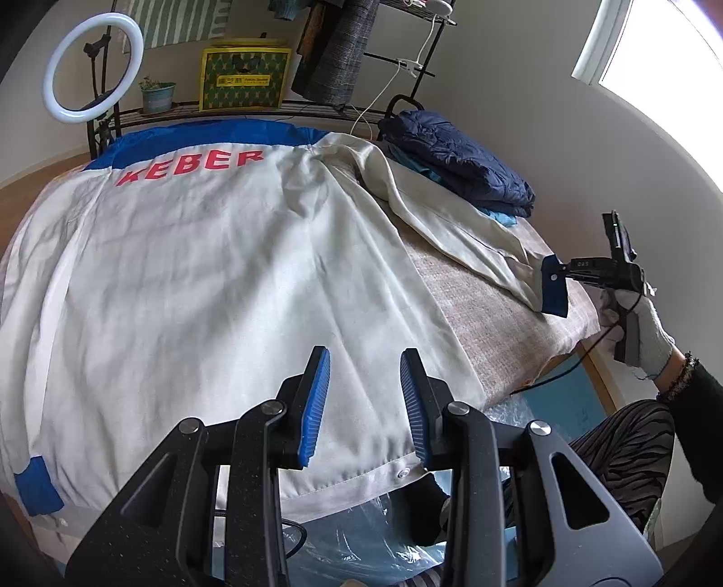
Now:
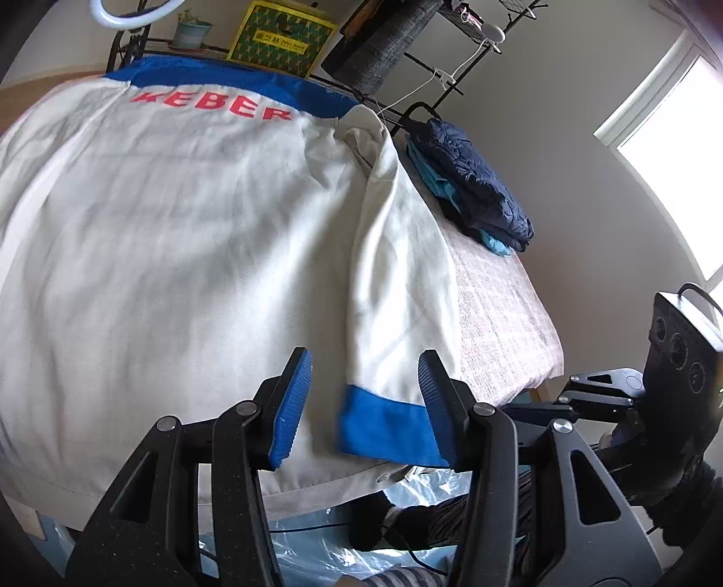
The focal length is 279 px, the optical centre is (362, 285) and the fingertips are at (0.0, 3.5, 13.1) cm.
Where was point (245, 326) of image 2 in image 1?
[246, 360]
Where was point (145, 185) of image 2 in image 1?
[146, 259]
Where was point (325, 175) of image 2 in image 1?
[301, 204]
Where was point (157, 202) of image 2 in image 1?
[158, 271]
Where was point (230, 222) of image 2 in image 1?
[222, 273]
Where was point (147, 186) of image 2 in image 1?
[148, 259]
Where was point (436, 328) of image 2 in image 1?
[440, 320]
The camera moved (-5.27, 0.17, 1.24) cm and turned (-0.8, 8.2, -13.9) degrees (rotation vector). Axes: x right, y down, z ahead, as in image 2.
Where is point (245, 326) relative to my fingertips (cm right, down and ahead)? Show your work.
In image 1: (246, 360)
Lens distortion: too large to triangulate
Estimated depth ~ 17.8 cm
Right of the camera ~ -8.0 cm
Down from the camera ~ 2.8 cm
From the fingertips = (right, down, depth) - fingertips = (-8.0, 2.8, 17.8) - (0.0, 3.5, 13.1) = (-8.0, -0.7, 4.7) cm
If I closed now, would that point be between the fingertips? no
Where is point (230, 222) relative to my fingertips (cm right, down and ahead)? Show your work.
In image 1: (222, 273)
Lens distortion: noticeable, but triangulation still works here
With the camera's turn undone = (222, 273) rotated by (0.8, -8.2, 13.9) degrees = (176, 227)
Shift in x = 176 - 230 = -54 px
Pixels from centre = 176 - 362 = -186 px
Depth = (focal length * move right - pixels from centre * move ahead) / shift = (279 * (-5.27) - (-186) * 1.24) / (-54) = (-1470.33 - (-230.64)) / (-54) = -1239.69 / (-54) = 23.0 cm
Right of the camera ~ -12.1 cm
Down from the camera ~ -5.8 cm
From the fingertips = (right, down, depth) - fingertips = (-12.1, -5.8, 23.0) - (0.0, 3.5, 13.1) = (-12.1, -9.3, 9.9) cm
If I closed now, would that point be between the fingertips? no
